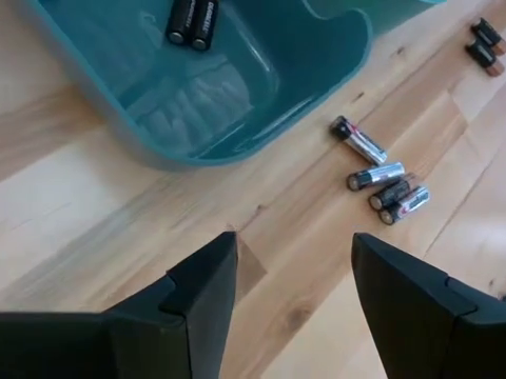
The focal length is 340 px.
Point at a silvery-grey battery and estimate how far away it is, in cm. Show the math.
Position in the image: (344, 131)
Opposite edges: (334, 122), (384, 162)
Size in the image = √((384 - 334)² + (162 - 122)²) = 64 px
Physical size ≈ 5.1 cm
Distance = focal length · physical size / size in the image = 340 · 5.1 / 64 = 27.1 cm
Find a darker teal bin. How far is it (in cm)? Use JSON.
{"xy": [196, 106], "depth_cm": 21.2}
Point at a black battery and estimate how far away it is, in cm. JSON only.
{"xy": [206, 27], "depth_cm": 21.2}
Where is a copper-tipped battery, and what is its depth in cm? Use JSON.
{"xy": [483, 30], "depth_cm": 36.4}
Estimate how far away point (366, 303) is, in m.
0.09
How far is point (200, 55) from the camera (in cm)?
21.8
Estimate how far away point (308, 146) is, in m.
0.25
